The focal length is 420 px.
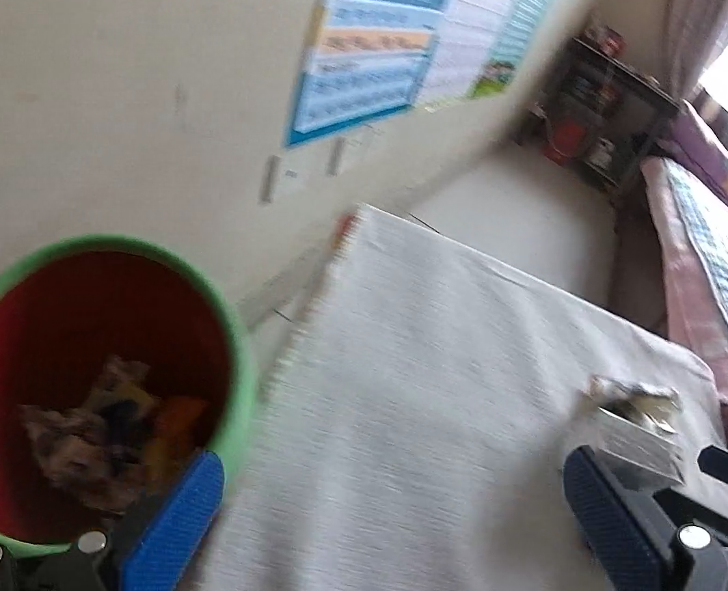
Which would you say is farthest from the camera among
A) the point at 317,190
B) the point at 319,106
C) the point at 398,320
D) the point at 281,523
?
the point at 317,190

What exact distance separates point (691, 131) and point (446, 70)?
157.2cm

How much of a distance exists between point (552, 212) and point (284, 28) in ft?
5.022

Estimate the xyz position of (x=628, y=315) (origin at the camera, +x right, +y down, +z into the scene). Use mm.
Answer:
(781, 44, 1070)

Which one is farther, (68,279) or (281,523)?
(68,279)

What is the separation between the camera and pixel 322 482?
0.783 ft

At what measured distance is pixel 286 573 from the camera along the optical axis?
0.193 metres

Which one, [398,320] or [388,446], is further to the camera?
[398,320]

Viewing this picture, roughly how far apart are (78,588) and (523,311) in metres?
0.422

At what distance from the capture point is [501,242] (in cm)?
136.6

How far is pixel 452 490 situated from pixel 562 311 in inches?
10.34

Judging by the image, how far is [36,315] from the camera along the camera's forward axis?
0.273 meters

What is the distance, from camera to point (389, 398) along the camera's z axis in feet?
0.969

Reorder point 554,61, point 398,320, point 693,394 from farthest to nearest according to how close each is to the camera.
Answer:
point 554,61 → point 693,394 → point 398,320

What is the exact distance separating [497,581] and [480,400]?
0.472 feet

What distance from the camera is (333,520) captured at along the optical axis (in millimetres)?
224

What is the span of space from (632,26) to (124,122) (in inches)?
104.62

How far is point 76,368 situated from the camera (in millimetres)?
329

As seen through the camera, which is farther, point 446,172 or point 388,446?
point 446,172

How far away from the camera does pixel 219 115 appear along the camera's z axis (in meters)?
0.449

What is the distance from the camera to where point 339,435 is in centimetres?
26.4

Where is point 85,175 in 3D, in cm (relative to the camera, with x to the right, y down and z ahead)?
(-27.4, -12.3, 33.6)

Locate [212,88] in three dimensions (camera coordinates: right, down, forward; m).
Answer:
(-0.172, -0.235, 0.413)
